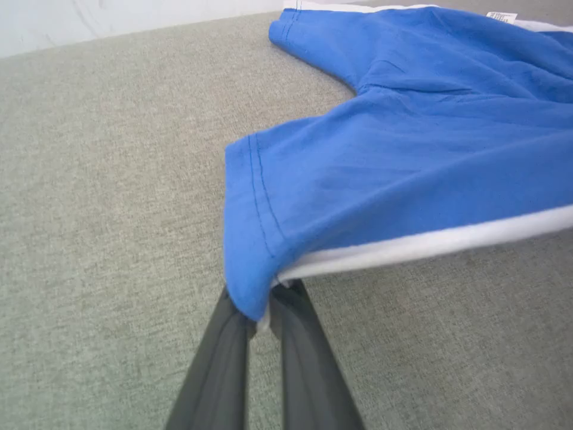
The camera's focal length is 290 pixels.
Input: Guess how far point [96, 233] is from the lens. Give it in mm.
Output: 165 mm.
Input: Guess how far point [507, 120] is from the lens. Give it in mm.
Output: 194 mm.
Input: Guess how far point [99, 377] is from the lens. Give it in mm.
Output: 130 mm.
